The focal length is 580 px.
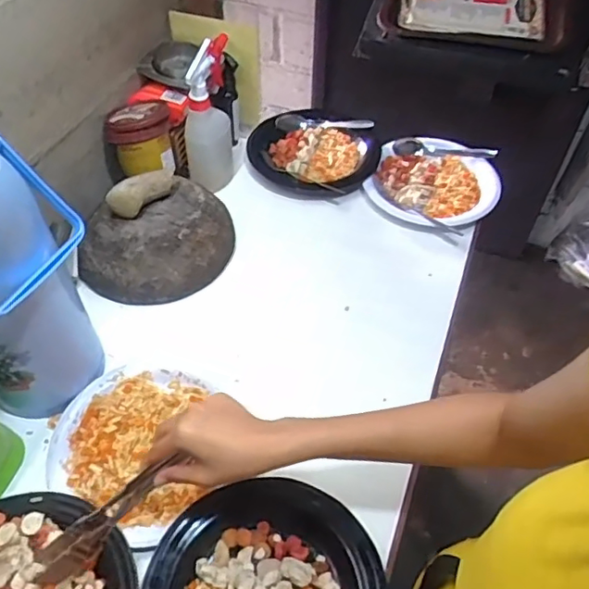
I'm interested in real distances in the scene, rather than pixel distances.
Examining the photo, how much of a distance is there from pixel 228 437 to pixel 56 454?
10.17 inches

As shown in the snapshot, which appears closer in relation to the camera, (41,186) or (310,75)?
(41,186)

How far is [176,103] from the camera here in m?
0.87

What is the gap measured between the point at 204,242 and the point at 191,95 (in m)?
0.22

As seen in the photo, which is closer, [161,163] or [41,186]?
[41,186]

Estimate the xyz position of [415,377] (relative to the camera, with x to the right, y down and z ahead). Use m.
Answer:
(0.174, 0.119, 0.833)

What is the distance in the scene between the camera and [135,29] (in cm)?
86.5

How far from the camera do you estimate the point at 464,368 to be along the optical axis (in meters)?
1.71

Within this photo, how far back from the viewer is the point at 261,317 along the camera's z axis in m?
0.87

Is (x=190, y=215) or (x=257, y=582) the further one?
(x=190, y=215)

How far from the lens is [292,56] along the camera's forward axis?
6.337 ft

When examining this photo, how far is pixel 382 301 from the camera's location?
0.85 metres

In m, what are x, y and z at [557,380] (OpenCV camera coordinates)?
(0.190, 0.062, 0.418)

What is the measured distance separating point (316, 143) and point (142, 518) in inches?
26.74

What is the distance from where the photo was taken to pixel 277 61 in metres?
1.97

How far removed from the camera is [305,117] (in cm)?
105.2

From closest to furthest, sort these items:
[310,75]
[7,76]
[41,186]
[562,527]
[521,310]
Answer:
[562,527] → [41,186] → [7,76] → [521,310] → [310,75]

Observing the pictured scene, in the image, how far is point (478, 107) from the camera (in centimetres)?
149.0

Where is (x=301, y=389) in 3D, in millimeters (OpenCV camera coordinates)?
(10, 140, 853)

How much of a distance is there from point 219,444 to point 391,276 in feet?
1.46

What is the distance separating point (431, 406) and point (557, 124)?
4.402 ft

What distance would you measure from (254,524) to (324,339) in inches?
12.50

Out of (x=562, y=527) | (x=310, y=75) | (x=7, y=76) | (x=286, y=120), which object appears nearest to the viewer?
(x=562, y=527)
